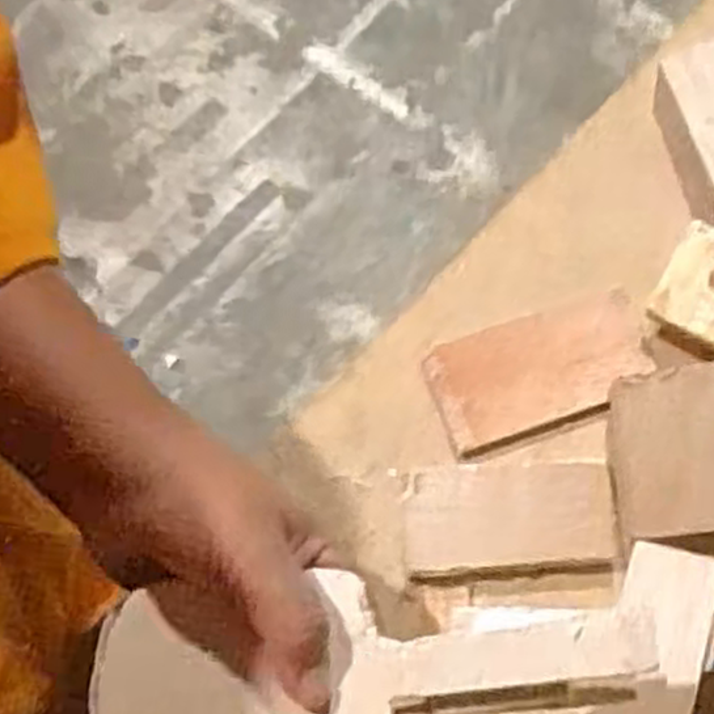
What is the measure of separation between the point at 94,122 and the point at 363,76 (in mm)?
386

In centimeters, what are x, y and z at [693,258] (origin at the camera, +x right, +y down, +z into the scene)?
(15.7, -4.5, 46.4)

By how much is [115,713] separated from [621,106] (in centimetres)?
36.4

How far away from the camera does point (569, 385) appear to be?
0.455m

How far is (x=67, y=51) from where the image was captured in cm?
155.0

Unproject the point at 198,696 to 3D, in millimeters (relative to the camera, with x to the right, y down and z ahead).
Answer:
(-53, 115, 336)

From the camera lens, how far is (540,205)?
502mm

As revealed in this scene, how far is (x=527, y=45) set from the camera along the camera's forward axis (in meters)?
1.508

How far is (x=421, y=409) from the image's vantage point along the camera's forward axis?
1.506 ft

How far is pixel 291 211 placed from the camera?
4.721 ft

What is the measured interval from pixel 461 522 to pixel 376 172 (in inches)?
42.88

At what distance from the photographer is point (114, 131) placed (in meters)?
1.486

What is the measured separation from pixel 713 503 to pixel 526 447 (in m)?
0.085

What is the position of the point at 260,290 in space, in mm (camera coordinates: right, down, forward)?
(-130, -88, 1419)

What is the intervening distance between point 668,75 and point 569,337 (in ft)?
0.459

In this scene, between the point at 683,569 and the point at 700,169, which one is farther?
the point at 700,169

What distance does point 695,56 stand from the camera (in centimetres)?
49.4

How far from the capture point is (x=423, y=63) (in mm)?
1520

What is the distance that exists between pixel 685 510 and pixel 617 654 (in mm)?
111
